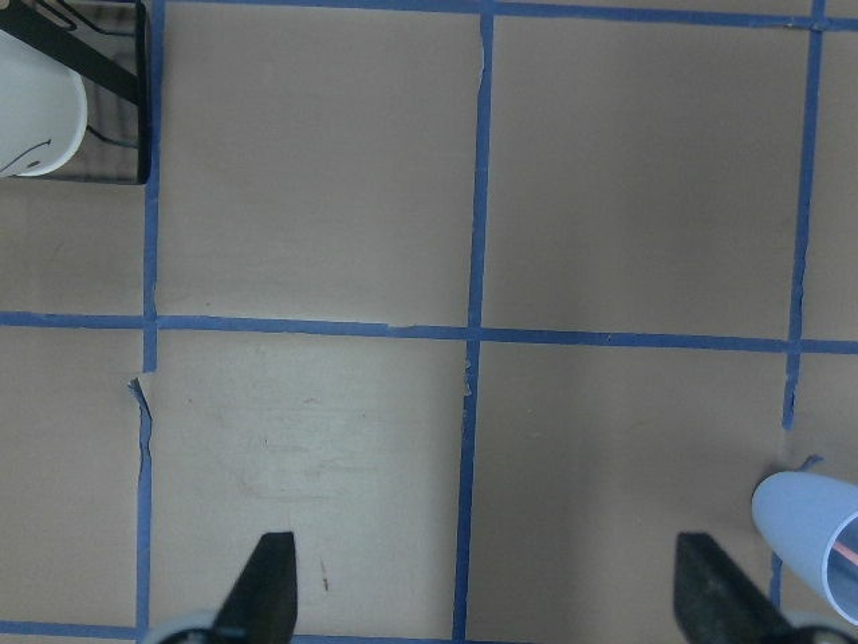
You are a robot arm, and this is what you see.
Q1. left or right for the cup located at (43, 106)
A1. left

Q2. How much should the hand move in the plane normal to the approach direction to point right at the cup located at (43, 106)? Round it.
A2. left by 9 inches, up by 6 inches

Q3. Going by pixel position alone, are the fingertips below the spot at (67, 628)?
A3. no

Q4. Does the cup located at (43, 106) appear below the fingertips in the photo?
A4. no

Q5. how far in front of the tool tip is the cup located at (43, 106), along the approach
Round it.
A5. approx. 8 inches

